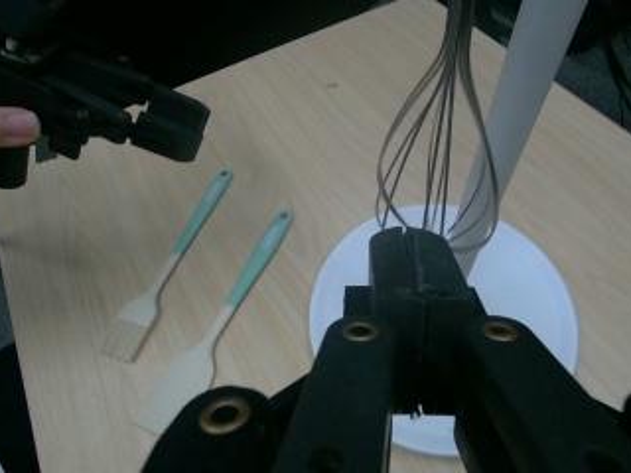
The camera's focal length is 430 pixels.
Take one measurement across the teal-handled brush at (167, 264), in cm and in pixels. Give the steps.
True size ≈ 20.0 cm
Edges: (113, 357), (225, 169)
Size in pixels = √((225 - 113)² + (357 - 169)²) = 219 px
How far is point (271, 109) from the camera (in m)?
0.494
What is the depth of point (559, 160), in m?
0.438
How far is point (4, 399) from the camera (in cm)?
38.7
